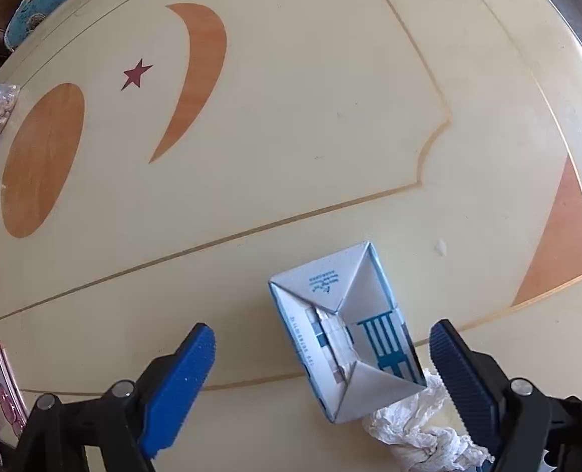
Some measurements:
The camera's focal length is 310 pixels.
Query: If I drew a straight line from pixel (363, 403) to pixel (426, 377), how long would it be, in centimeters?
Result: Around 8.8 centimeters, point to point.
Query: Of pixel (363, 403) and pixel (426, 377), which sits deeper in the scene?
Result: Pixel (426, 377), it's more distant.
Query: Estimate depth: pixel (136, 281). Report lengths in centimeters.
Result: The camera is 22.2 centimeters from pixel (136, 281).
